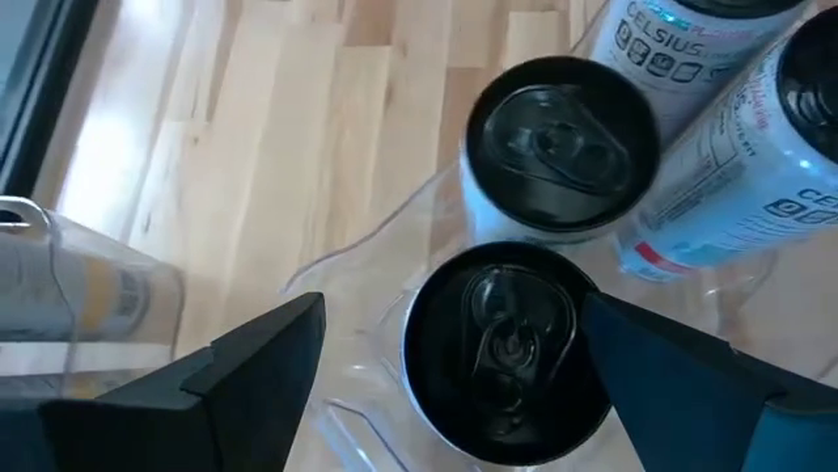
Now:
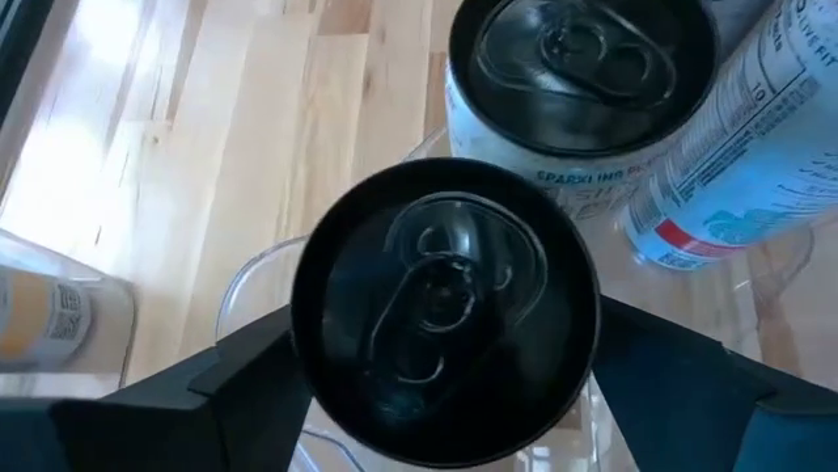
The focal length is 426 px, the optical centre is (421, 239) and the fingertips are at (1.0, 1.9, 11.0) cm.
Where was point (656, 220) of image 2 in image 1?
[635, 241]
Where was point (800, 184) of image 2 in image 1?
[739, 232]
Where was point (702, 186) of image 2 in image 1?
[669, 221]
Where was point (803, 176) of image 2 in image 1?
[739, 227]
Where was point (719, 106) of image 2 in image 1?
[683, 161]
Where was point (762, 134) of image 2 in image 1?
[709, 194]
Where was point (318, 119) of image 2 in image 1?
[344, 127]
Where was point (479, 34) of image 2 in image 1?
[489, 120]
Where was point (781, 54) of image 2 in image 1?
[723, 138]
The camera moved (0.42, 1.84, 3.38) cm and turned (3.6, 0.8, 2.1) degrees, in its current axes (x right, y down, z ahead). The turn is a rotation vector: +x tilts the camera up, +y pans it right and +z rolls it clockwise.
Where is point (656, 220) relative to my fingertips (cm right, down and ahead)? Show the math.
In image 1: (635, 241)
Lens distortion: small
Corrected for the turn = (635, 241) rotated by (-3.6, -0.8, -2.1) degrees = (628, 260)
Parallax in y = 260 - 220 = 40 px
Pixels from centre = 260 - 239 = 21 px
Depth = (focal length * move down - pixels from centre * move ahead) / parallax = (426 * 1.84 - 21 * 3.38) / 40 = (783.84 - 70.98) / 40 = 712.86 / 40 = 17.8 cm
Right of the camera = (x - centre x) * depth / focal length = (656 - 421) * 17.8 / 426 = 9.8 cm
Down from the camera = (y - centre y) * depth / focal length = (220 - 239) * 17.8 / 426 = -0.8 cm
From the fingertips = (right, down, depth) - fingertips = (9.8, -0.8, 17.8) - (1.0, 1.9, 11.0) = (8.8, -2.7, 6.8) cm
Between the fingers? no
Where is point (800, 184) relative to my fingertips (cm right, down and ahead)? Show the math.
In image 1: (739, 232)
Lens distortion: small
Corrected for the turn = (739, 232) rotated by (-3.6, -0.8, -2.1) degrees = (730, 247)
Parallax in x = 730 - 800 = -70 px
Pixels from centre = 730 - 421 = 309 px
Depth = (focal length * move right - pixels from centre * move ahead) / parallax = (426 * 0.42 - 309 * 3.38) / (-70) = (178.92 - 1044.42) / (-70) = -865.5 / (-70) = 12.4 cm
Right of the camera ~ 11.2 cm
Down from the camera ~ -1.6 cm
From the fingertips = (right, down, depth) - fingertips = (11.2, -1.6, 12.4) - (1.0, 1.9, 11.0) = (10.2, -3.5, 1.4) cm
Between the fingers? no
